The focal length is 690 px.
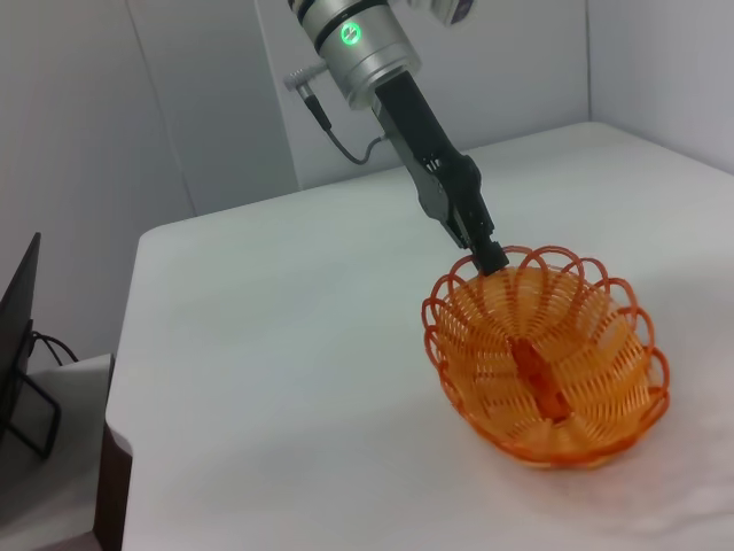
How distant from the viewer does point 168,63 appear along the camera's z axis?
3.791ft

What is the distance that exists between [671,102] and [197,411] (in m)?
0.59

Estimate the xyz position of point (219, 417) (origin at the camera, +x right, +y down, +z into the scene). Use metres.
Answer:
(-0.105, 0.095, 0.474)

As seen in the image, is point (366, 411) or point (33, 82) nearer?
point (366, 411)

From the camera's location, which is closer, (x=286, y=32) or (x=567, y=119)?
(x=286, y=32)

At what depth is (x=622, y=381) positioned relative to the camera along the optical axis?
396 mm

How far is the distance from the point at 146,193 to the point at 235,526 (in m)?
0.98

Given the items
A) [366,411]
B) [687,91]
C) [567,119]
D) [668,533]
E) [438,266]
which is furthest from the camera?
[567,119]

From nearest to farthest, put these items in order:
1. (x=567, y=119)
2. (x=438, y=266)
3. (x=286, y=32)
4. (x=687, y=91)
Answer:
(x=438, y=266) < (x=687, y=91) < (x=286, y=32) < (x=567, y=119)

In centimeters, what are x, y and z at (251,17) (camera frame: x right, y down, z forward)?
(-20.0, -42.3, 114.3)

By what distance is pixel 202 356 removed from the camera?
0.55 m

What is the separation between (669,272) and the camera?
1.757 feet

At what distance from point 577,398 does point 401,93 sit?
20.9cm

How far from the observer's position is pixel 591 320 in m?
0.45

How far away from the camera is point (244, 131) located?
4.021ft

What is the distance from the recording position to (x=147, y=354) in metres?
0.57

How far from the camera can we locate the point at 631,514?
34.0 cm

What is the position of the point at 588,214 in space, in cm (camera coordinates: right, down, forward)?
(20.2, -5.9, 65.8)

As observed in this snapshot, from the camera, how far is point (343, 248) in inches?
27.22

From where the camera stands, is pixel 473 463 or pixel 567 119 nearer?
pixel 473 463

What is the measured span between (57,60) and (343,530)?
103.3cm

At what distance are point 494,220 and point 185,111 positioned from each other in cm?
71.2

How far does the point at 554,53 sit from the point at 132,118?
71.0 centimetres
